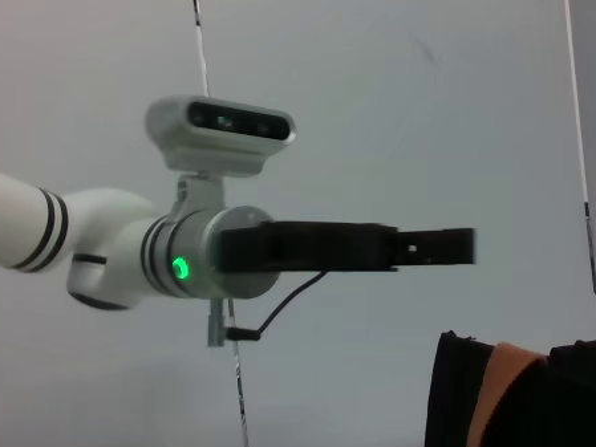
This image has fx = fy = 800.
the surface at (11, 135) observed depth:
31 in
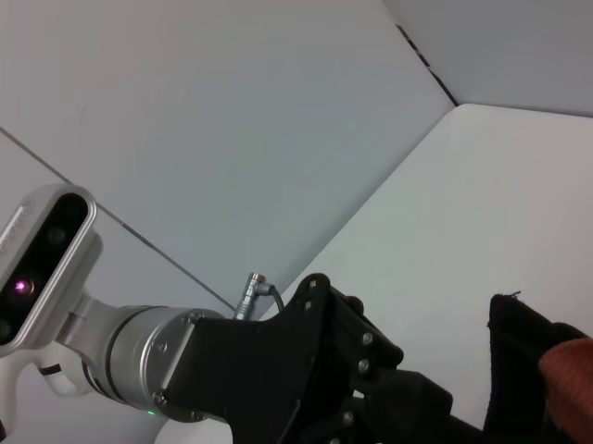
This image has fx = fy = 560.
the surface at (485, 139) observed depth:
27 in
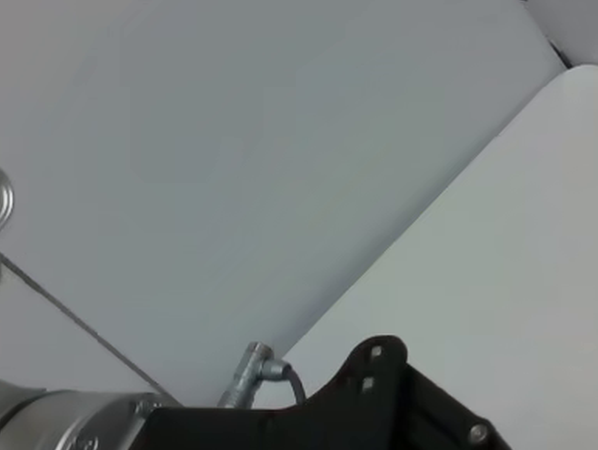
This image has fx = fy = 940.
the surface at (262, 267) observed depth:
28 in
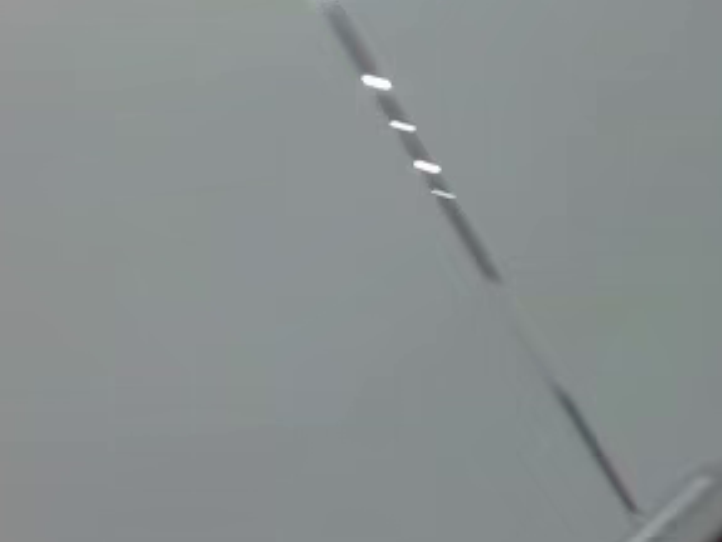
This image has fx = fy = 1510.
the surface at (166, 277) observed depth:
33 in
